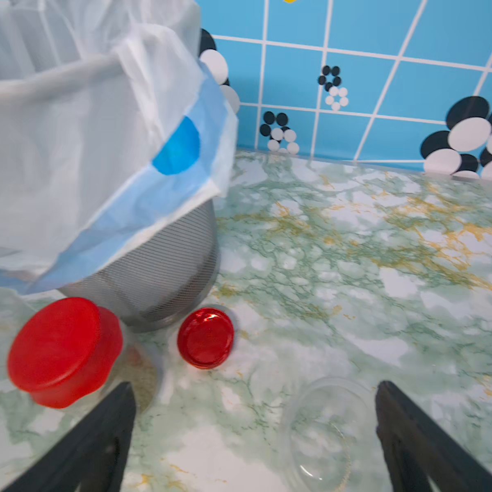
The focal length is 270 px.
Q1. closer to the fingers: the red lid located at (x=206, y=333) or the white bag located at (x=12, y=110)
A1. The white bag

